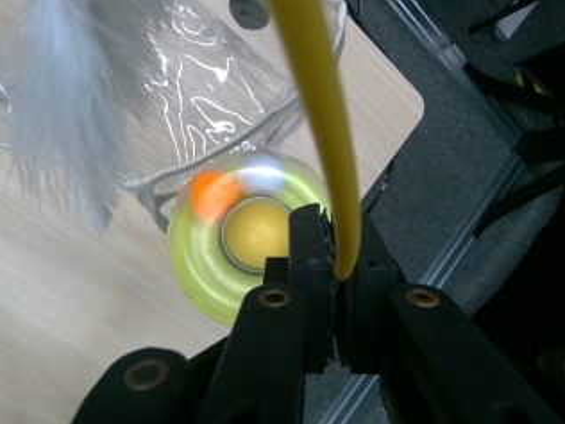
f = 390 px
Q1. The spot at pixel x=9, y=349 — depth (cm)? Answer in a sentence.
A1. Measured from the camera, the spot at pixel x=9, y=349 is 38.8 centimeters away.

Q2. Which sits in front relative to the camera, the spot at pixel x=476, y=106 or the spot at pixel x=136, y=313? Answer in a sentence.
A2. For the spot at pixel x=476, y=106 versus the spot at pixel x=136, y=313, closer to the camera is the spot at pixel x=136, y=313.

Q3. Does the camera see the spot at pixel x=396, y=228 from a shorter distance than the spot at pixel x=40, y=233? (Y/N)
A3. N

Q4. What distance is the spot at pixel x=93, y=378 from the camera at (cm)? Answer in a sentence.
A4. Measured from the camera, the spot at pixel x=93, y=378 is 41.1 centimeters away.

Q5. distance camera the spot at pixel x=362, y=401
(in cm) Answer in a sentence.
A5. The distance from the camera to the spot at pixel x=362, y=401 is 119.4 centimeters.

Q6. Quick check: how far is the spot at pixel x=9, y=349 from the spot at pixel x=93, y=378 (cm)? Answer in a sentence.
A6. The spot at pixel x=9, y=349 and the spot at pixel x=93, y=378 are 8.5 centimeters apart.

